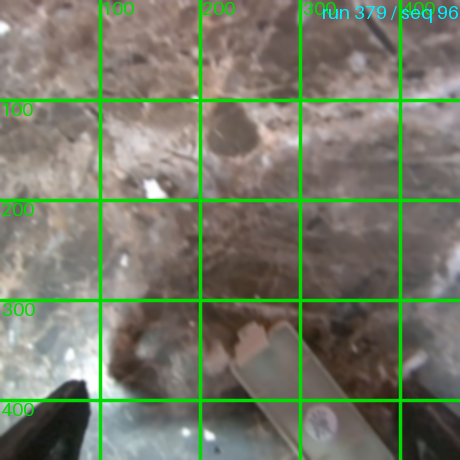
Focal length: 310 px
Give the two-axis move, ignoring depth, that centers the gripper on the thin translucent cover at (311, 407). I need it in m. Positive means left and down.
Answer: (-0.025, +0.007)
